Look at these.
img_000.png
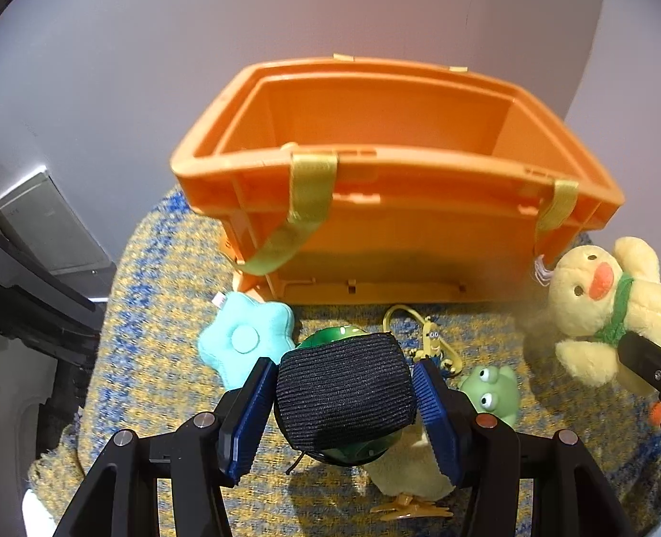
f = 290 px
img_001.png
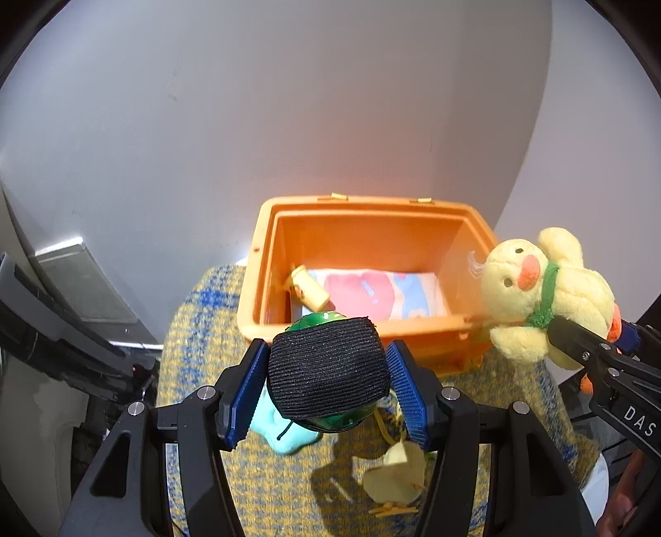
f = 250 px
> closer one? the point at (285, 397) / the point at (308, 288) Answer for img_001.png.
Between the point at (308, 288) and the point at (285, 397), the nearer to the camera turns out to be the point at (285, 397).
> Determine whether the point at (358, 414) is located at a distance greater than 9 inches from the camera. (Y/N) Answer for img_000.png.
N.
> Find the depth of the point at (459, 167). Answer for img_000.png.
From the lens, the point at (459, 167) is about 5.0 inches away.
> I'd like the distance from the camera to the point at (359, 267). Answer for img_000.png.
The camera sees the point at (359, 267) at a depth of 8.6 inches.
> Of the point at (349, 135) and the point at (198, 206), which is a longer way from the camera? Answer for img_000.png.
Given the point at (349, 135) and the point at (198, 206), the farther one from the lens is the point at (349, 135).
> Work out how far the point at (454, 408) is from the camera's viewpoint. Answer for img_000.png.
From the lens, the point at (454, 408) is about 2.9 inches away.
